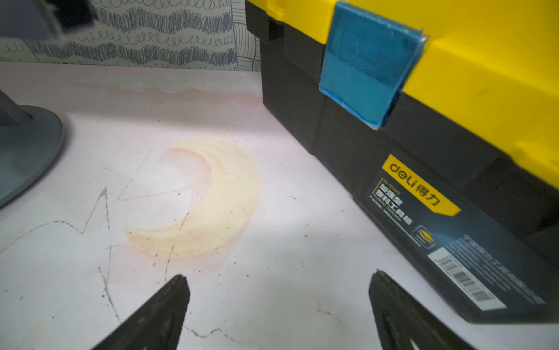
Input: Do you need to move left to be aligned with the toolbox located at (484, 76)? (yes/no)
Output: no
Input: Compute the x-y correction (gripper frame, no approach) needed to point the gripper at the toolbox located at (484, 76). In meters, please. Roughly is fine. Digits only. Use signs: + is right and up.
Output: [0.09, 0.08]
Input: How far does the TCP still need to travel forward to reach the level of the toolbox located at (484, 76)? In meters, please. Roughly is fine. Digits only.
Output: 0.03
